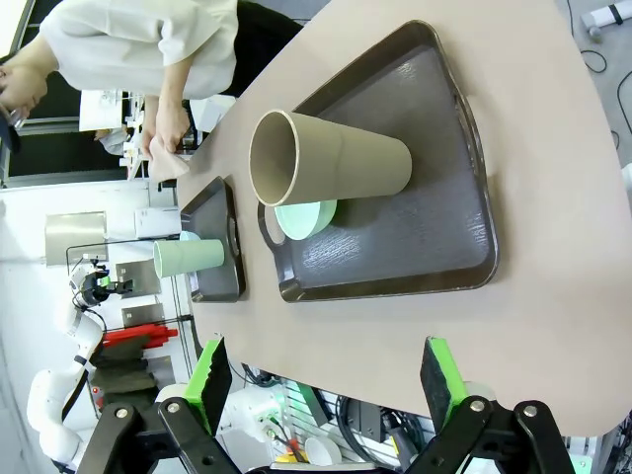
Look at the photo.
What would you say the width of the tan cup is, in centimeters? Approx. 7.0 centimeters
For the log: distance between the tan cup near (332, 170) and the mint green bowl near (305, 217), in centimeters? Approx. 16.7 centimeters
